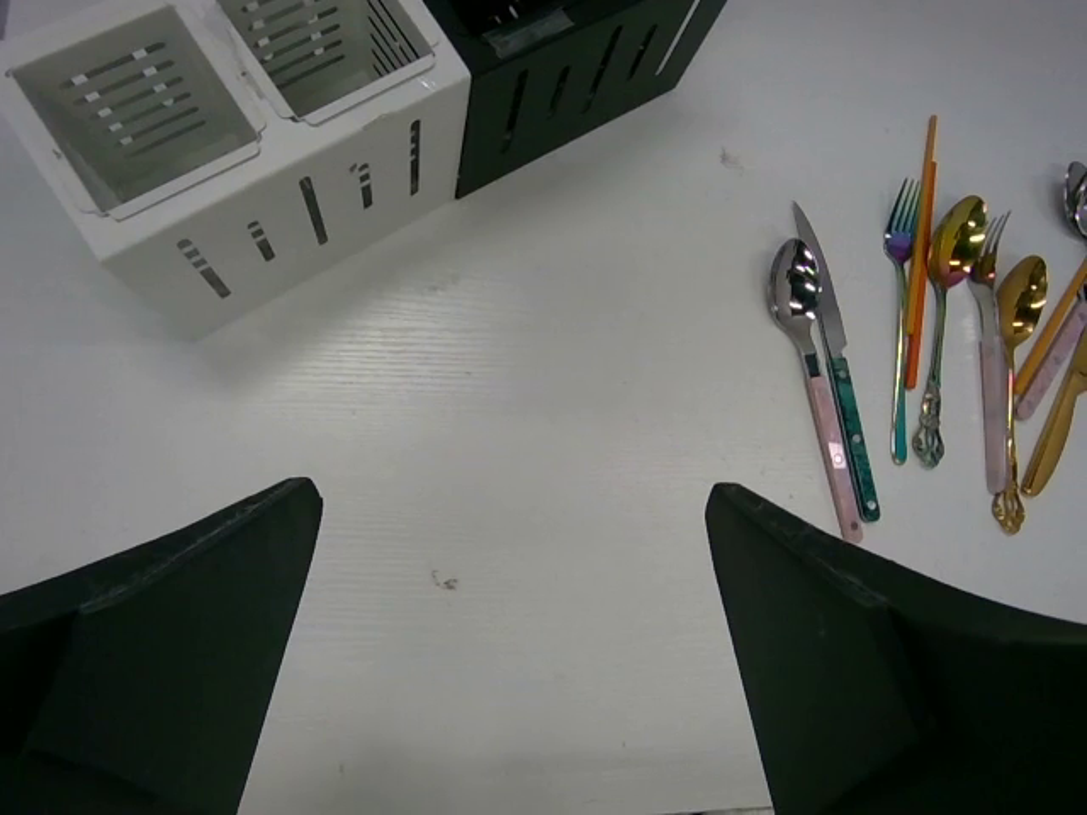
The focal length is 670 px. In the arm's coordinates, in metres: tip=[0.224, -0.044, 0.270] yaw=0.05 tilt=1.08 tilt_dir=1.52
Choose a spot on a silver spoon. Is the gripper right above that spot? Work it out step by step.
Silver spoon: pixel (794, 289)
Spot straight below the gripper: (447, 524)
Offset right in the picture ~ 0.226 m
Offset up in the picture ~ 0.158 m
Picture right, in the arm's axes = (cos(yaw), sin(yaw)) = (cos(0.05), sin(0.05)) = (0.999, 0.050)
Picture up, in the arm's axes = (-sin(yaw), cos(yaw)) = (-0.050, 0.999)
Move = offset right * picture right + offset up * picture up = 0.226 * (0.999, 0.050) + 0.158 * (-0.050, 0.999) = (0.218, 0.169) m
Target = tip + move = (0.224, -0.044) + (0.218, 0.169) = (0.442, 0.125) m
Length of the move = sqrt(0.218**2 + 0.169**2) = 0.276 m
Lined up (within 0.02 m)? 0.276 >= 0.02, so no
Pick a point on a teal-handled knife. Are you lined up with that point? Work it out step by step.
Teal-handled knife: pixel (833, 330)
Spot straight below the gripper: (447, 524)
Offset right in the picture ~ 0.263 m
Offset up in the picture ~ 0.136 m
Picture right, in the arm's axes = (cos(yaw), sin(yaw)) = (cos(0.05), sin(0.05)) = (0.999, 0.050)
Picture up, in the arm's axes = (-sin(yaw), cos(yaw)) = (-0.050, 0.999)
Move = offset right * picture right + offset up * picture up = 0.263 * (0.999, 0.050) + 0.136 * (-0.050, 0.999) = (0.256, 0.149) m
Target = tip + move = (0.224, -0.044) + (0.256, 0.149) = (0.480, 0.105) m
Length of the move = sqrt(0.256**2 + 0.149**2) = 0.296 m
Lined up (within 0.02 m)? 0.296 >= 0.02, so no
